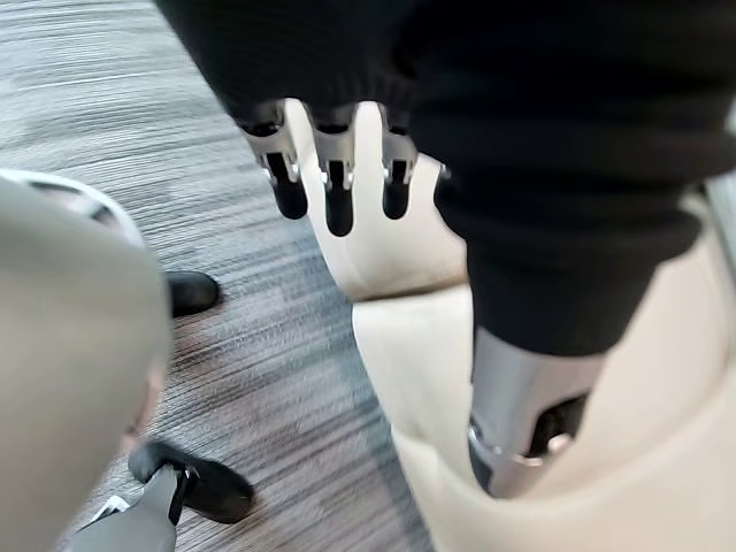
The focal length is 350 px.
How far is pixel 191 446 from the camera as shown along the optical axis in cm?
52.8

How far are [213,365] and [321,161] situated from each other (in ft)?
1.639

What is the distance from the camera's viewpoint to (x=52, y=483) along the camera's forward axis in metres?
0.144

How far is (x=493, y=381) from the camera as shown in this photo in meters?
0.073

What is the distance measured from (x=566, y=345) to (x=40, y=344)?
17.9 cm

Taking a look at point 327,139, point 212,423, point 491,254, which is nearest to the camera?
point 491,254

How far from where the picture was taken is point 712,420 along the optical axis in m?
0.293

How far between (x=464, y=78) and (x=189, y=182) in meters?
0.638

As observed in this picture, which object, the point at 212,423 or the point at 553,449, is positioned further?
the point at 212,423

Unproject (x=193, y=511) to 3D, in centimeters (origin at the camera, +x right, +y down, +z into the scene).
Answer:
(-27.2, 33.5, 51.4)

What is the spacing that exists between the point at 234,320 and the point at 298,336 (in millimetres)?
109

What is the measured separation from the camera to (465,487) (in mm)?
366

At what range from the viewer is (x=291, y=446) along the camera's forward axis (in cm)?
58.1

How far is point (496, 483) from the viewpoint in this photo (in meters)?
0.088

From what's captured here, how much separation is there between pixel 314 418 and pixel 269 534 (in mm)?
185

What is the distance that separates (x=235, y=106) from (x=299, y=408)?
58.3cm

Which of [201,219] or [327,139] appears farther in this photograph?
[201,219]

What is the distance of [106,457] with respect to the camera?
0.571 ft

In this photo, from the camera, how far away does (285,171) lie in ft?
0.491

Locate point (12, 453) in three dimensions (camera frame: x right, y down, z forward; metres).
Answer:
(-0.135, 0.063, 0.126)

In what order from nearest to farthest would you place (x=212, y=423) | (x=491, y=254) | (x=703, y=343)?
(x=491, y=254) → (x=703, y=343) → (x=212, y=423)

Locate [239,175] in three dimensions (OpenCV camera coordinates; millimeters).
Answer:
(-241, -192, 607)

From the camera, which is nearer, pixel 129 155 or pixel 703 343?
pixel 703 343
